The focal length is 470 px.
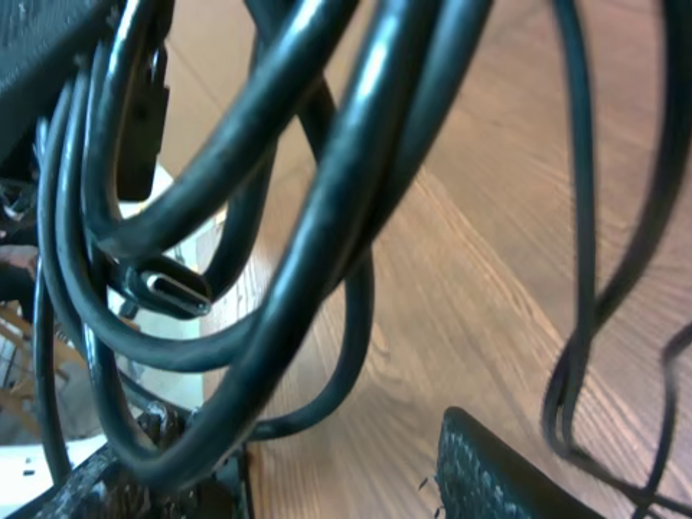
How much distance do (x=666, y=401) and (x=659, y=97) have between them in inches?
15.19

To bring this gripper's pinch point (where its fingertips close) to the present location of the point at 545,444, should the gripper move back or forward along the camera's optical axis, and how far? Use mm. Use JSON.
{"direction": "forward", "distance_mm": 316}

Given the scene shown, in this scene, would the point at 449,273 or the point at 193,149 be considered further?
the point at 193,149

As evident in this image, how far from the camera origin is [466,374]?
1.583 ft

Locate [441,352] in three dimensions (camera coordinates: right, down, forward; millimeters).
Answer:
(102, 100, 509)

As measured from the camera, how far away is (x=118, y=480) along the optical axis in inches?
2.52

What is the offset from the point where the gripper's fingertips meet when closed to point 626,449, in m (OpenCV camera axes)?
(0.228, 0.116, 0.288)

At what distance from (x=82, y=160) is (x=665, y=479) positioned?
0.436 m

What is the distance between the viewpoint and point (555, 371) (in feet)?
1.458

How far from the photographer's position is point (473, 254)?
1.871ft

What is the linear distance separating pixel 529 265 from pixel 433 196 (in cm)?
18.7

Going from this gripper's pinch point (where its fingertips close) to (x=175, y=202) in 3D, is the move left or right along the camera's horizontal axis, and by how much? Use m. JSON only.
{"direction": "left", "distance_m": 0.019}

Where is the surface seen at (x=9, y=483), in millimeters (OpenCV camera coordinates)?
(-251, 168, 332)

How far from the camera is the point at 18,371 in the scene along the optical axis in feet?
6.760

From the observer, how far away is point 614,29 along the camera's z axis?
701mm

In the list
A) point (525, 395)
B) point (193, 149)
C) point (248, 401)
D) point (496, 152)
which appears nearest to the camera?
point (248, 401)

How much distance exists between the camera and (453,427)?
88mm

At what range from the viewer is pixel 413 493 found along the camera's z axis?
0.434 m

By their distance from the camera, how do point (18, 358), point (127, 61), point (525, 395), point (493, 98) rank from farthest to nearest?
1. point (18, 358)
2. point (493, 98)
3. point (525, 395)
4. point (127, 61)

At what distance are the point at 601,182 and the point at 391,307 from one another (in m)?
0.280

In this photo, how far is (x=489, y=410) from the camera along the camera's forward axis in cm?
45.1

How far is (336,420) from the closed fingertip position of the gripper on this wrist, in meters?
0.448

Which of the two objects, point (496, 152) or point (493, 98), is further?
point (493, 98)

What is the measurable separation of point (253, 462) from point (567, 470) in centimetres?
32.8

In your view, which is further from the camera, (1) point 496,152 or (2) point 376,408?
(1) point 496,152

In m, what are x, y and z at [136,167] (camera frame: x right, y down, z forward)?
(-0.073, -0.032, 0.158)

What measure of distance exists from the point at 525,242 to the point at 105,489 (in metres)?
0.543
